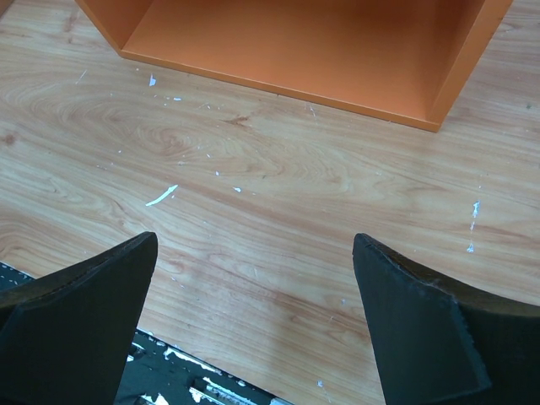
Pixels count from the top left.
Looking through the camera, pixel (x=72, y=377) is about 0.09 m away.
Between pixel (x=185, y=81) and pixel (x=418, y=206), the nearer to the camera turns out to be pixel (x=418, y=206).
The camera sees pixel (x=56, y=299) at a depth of 0.08 m.
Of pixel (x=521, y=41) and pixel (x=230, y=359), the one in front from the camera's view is pixel (x=230, y=359).
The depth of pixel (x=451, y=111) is 0.28 m.
